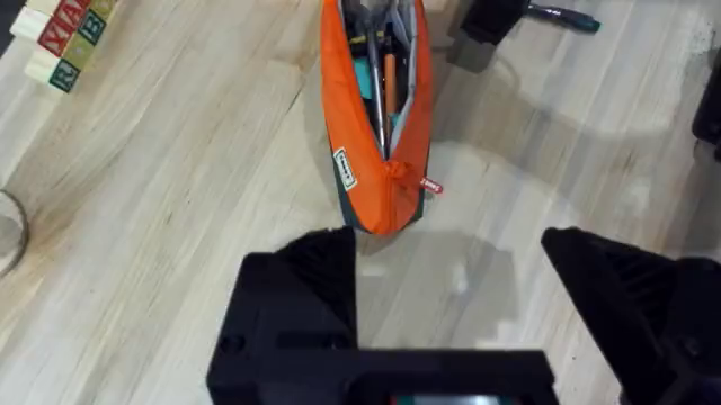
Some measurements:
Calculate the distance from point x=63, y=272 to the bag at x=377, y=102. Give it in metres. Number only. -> 0.353
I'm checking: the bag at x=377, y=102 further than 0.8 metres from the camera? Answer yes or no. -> no
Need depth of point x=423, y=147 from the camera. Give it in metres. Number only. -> 0.359
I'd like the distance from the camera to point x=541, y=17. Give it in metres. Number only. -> 0.441
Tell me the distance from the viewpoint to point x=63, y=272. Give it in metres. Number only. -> 0.408
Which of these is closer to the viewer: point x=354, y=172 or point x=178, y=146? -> point x=354, y=172
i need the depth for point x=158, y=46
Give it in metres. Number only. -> 0.448
